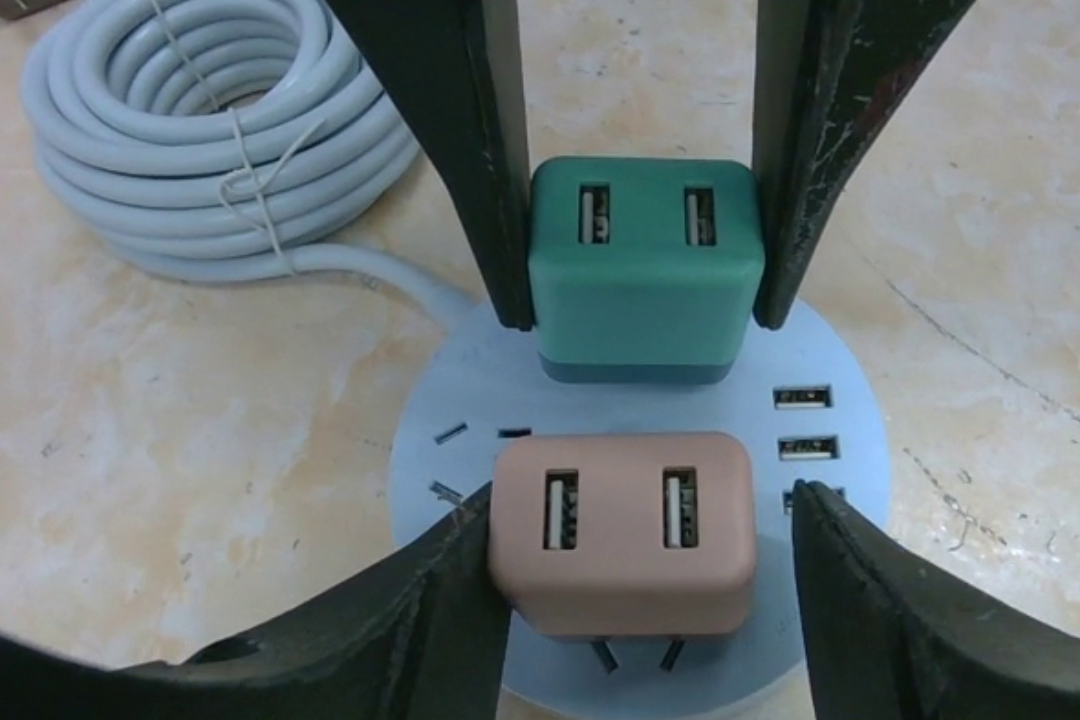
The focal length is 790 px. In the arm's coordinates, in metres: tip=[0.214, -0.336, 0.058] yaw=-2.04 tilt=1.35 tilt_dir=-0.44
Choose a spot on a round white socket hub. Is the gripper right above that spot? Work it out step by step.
Round white socket hub: at (487, 398)
Spot straight below the gripper: (653, 501)
Error right in the picture ≈ -0.039 m
Error up in the picture ≈ 0.030 m
Picture right, in the arm's axes = (cos(yaw), sin(yaw)) = (cos(-2.04), sin(-2.04)) = (-0.452, -0.892)
Picture up, in the arm's axes = (-sin(yaw), cos(yaw)) = (0.892, -0.452)
Move = error right · picture right + error up · picture up = -0.039 · (-0.452, -0.892) + 0.030 · (0.892, -0.452) = (0.044, 0.021) m
Target = tip + move = (0.214, -0.336) + (0.044, 0.021) = (0.258, -0.315) m
Length of the move = √(0.044² + 0.021²) = 0.049 m
Lined up (within 0.02 m)? 0.049 ≥ 0.02, so no
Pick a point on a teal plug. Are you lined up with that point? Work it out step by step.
Teal plug: at (648, 242)
Spot straight below the gripper: (653, 501)
Error right in the picture ≈ 0.004 m
Error up in the picture ≈ 0.031 m
Picture right, in the arm's axes = (cos(yaw), sin(yaw)) = (cos(-2.04), sin(-2.04)) = (-0.452, -0.892)
Picture up, in the arm's axes = (-sin(yaw), cos(yaw)) = (0.892, -0.452)
Move = error right · picture right + error up · picture up = 0.004 · (-0.452, -0.892) + 0.031 · (0.892, -0.452) = (0.026, -0.018) m
Target = tip + move = (0.214, -0.336) + (0.026, -0.018) = (0.240, -0.354) m
Length of the move = √(0.026² + (-0.018)²) = 0.032 m
Lined up (within 0.02 m)? 0.032 ≥ 0.02, so no
